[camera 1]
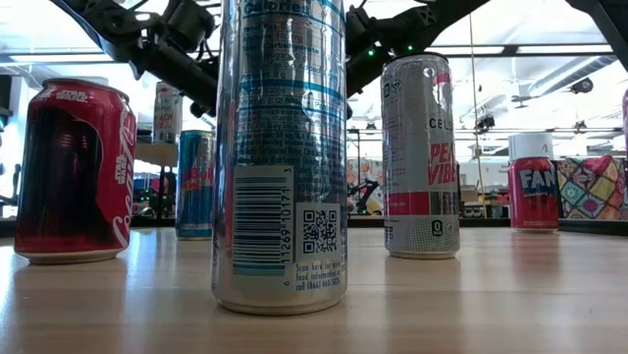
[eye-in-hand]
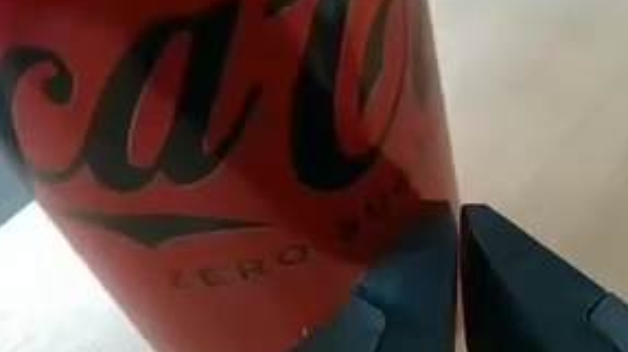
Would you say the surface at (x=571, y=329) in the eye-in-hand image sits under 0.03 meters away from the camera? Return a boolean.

false

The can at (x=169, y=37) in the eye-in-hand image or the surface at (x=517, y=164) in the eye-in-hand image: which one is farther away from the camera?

surface at (x=517, y=164) in the eye-in-hand image

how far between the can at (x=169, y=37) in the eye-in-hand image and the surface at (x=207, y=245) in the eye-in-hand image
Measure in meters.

0.031

